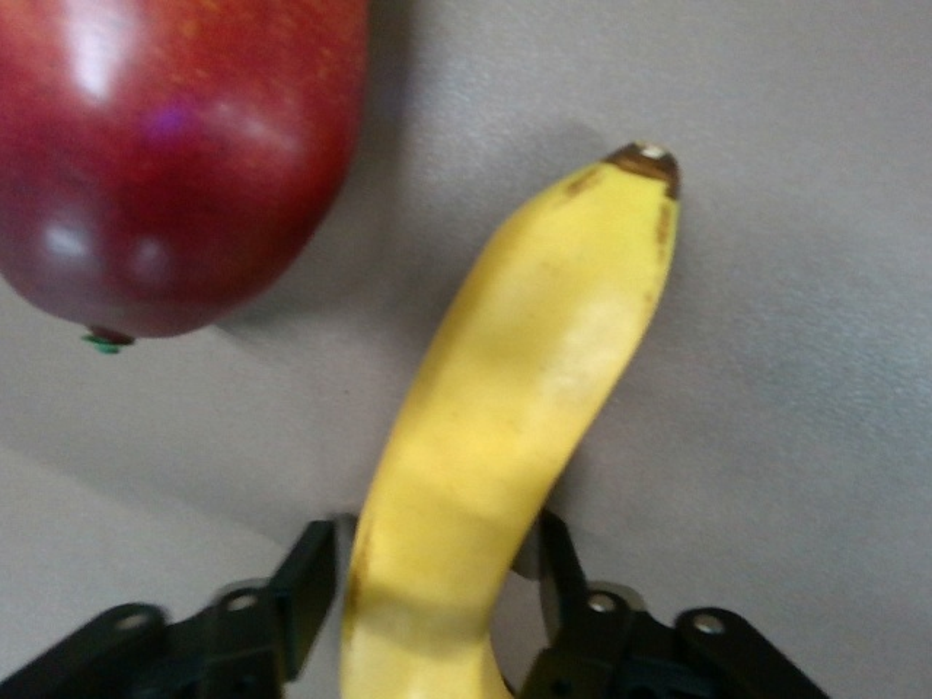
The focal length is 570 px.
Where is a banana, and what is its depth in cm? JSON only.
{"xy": [539, 335], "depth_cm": 10.3}
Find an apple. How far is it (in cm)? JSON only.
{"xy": [179, 131], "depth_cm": 8.2}
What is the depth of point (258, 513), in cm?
16.0
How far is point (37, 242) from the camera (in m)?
0.09
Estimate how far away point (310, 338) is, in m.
0.14
